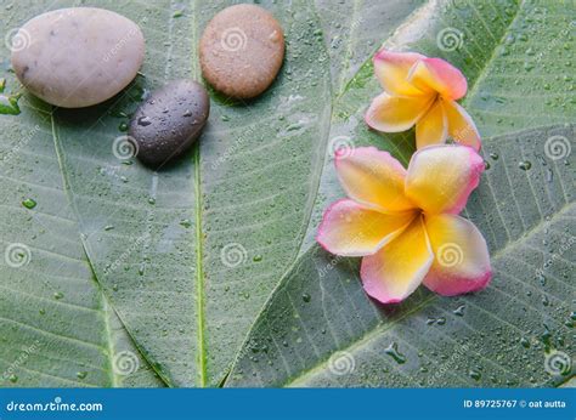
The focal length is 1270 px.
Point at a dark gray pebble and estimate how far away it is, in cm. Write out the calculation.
Location: (169, 121)
Endpoints: (140, 159), (199, 84)
Apparent span = √((199 - 140)² + (159 - 84)²) = 95 px
Real span ≈ 4.4 cm
Distance = focal length · real span / apparent span = 1270 · 4.4 / 95 = 58.8 cm
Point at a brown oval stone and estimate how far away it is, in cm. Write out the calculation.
Location: (242, 51)
Endpoints: (230, 95), (253, 5)
Apparent span = √((253 - 230)² + (95 - 5)²) = 93 px
Real span ≈ 4.3 cm
Distance = focal length · real span / apparent span = 1270 · 4.3 / 93 = 58.7 cm
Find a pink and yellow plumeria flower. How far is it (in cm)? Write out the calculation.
Location: (408, 221)
Endpoints: (336, 166), (490, 276)
Apparent span = √((490 - 336)² + (276 - 166)²) = 189 px
Real span ≈ 8.2 cm
Distance = focal length · real span / apparent span = 1270 · 8.2 / 189 = 55.1 cm
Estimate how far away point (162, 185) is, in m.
0.577
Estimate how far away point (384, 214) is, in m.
0.557
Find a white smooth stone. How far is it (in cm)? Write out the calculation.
Location: (78, 55)
Endpoints: (12, 62), (144, 49)
Apparent span = √((144 - 12)² + (62 - 49)²) = 133 px
Real span ≈ 6.0 cm
Distance = focal length · real span / apparent span = 1270 · 6.0 / 133 = 57.3 cm
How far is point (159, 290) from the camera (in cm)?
55.8
